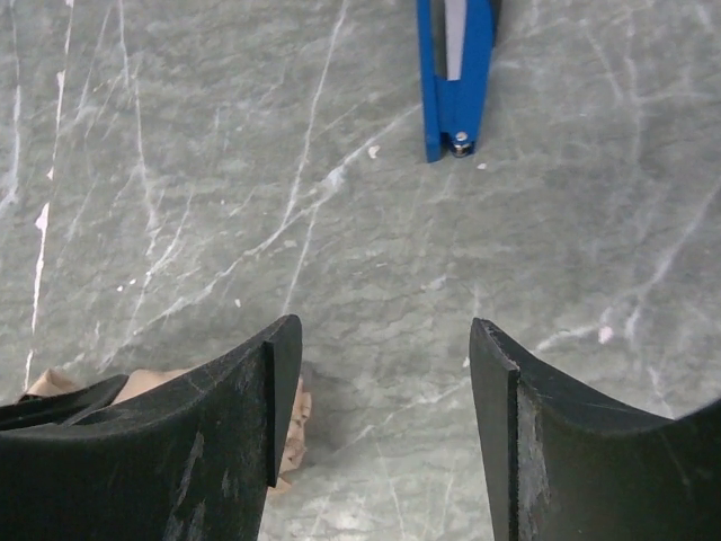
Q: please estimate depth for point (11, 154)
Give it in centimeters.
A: Roughly 41.7 centimeters from the viewpoint.
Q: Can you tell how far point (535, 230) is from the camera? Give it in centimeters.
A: Roughly 30.9 centimeters.
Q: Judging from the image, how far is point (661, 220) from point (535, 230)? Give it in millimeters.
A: My estimate is 78 millimeters.
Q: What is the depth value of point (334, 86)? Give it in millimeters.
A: Depth: 362 millimeters.
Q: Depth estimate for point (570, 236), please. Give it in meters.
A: 0.303 meters from the camera.
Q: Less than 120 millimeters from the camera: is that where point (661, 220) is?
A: no
